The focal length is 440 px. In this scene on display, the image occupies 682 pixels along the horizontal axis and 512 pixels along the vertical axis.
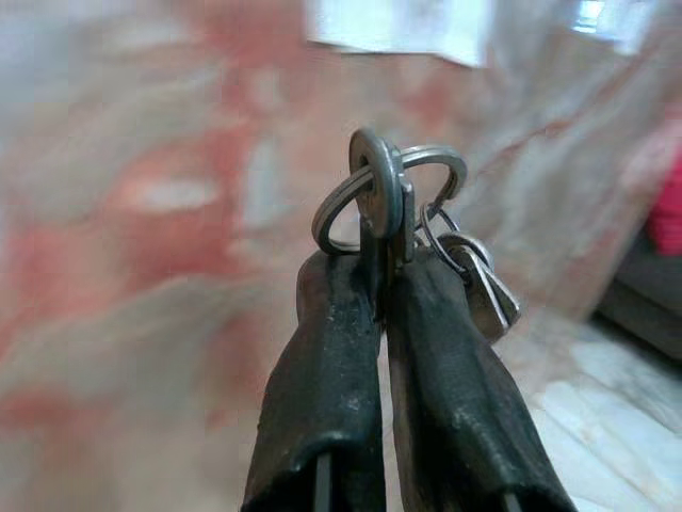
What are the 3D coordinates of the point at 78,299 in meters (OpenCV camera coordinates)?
(-0.089, 0.015, 0.144)

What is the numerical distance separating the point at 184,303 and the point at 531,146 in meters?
0.244

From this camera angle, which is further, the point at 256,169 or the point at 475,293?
the point at 256,169

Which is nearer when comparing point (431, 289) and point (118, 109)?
point (431, 289)

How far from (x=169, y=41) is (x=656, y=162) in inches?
23.20

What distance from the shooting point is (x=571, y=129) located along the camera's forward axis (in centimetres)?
31.7

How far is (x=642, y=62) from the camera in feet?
1.097

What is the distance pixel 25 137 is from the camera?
0.369 feet

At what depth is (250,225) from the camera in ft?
0.570

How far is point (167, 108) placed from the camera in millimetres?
131

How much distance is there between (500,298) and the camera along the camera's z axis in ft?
0.322

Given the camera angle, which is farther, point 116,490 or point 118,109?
point 116,490

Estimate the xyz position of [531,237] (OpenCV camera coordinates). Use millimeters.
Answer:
(166, -16, 377)

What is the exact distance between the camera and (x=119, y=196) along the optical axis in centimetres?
13.5

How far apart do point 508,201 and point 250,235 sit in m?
0.210

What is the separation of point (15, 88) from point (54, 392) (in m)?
0.106

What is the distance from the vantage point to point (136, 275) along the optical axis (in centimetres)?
15.3
